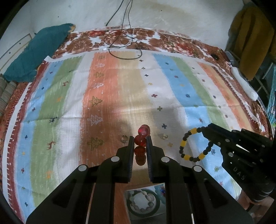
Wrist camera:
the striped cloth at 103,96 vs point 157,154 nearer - Point 157,154.
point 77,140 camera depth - 22.5 centimetres.
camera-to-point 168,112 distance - 31.6 centimetres.
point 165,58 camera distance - 53.0 centimetres.
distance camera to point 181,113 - 32.1 centimetres.
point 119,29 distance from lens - 62.6 centimetres.
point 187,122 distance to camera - 30.7 centimetres.
